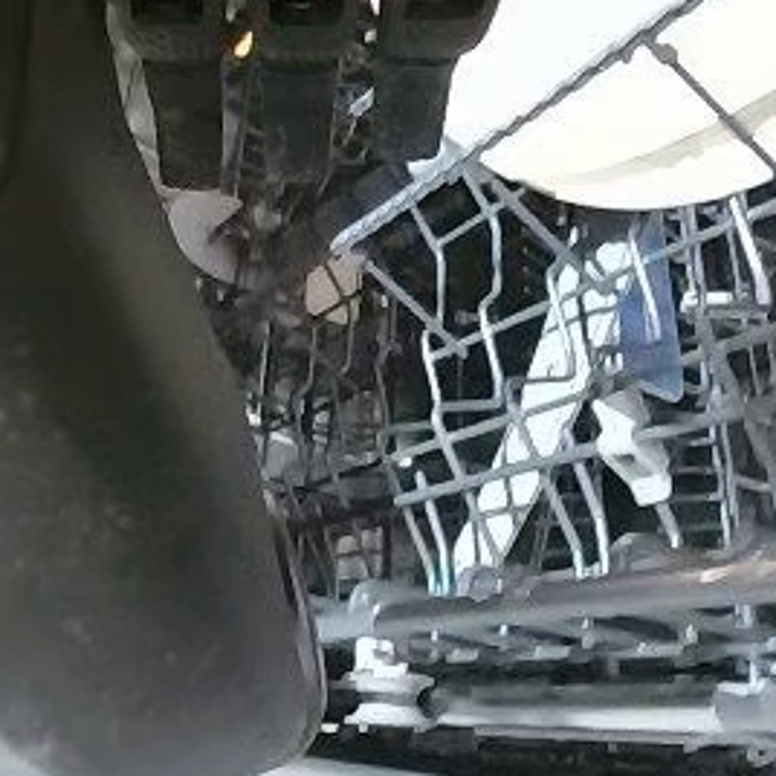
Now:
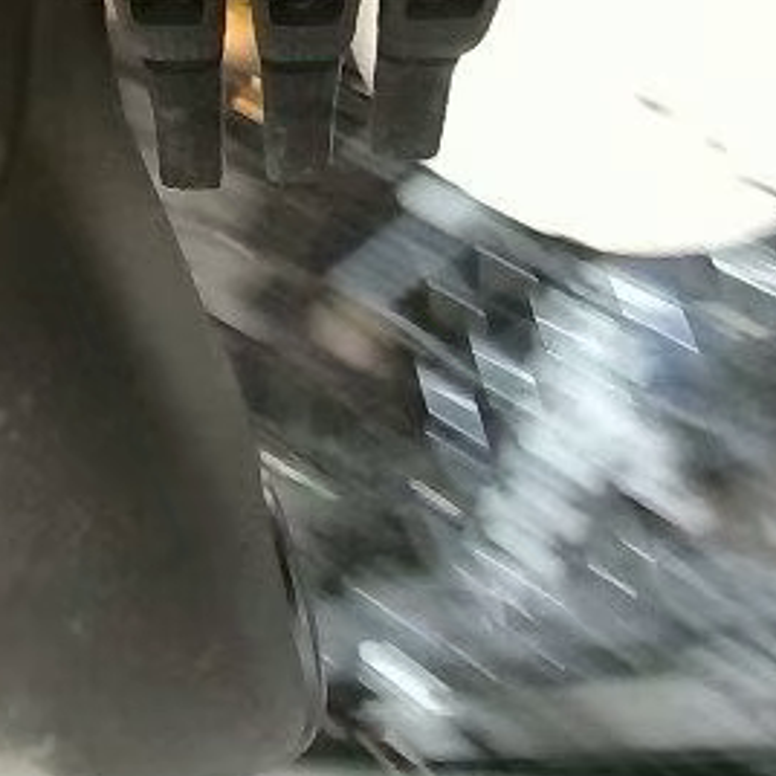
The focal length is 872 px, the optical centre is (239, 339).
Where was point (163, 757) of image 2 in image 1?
on the gripper
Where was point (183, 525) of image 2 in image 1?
on the gripper
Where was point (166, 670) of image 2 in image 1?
on the gripper
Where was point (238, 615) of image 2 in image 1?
on the gripper
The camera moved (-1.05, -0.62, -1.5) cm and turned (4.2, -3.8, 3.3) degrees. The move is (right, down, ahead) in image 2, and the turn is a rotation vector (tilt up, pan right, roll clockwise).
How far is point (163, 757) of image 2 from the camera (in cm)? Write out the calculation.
In image 1: it moves with the camera, so can't triangulate
Estimated depth ~ 8.9 cm
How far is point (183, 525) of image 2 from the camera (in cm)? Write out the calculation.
In image 1: it moves with the camera, so can't triangulate
Estimated depth ~ 7.0 cm
